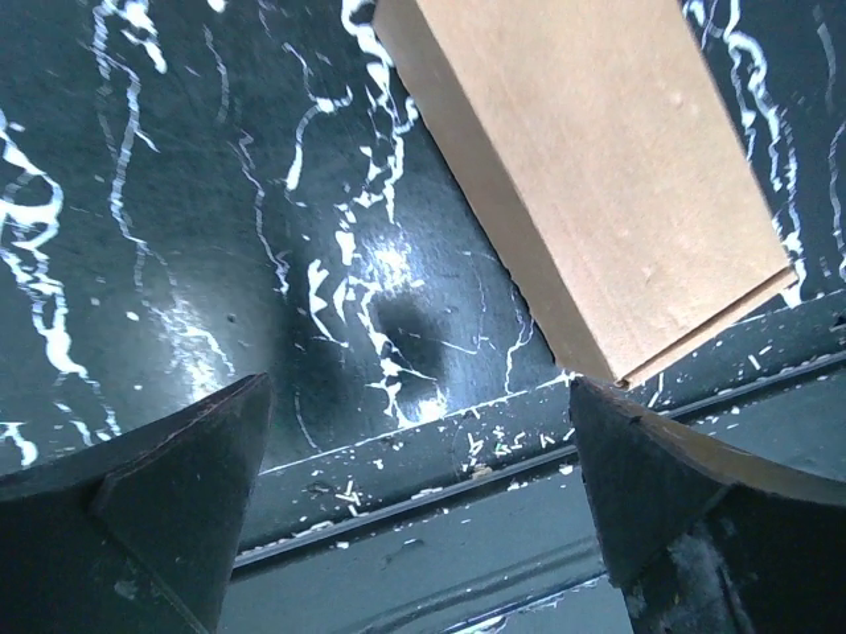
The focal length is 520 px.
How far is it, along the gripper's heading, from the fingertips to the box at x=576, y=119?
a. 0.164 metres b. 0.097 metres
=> b. 0.097 metres
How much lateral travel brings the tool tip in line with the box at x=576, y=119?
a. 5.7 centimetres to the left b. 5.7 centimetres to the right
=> b. 5.7 centimetres to the right
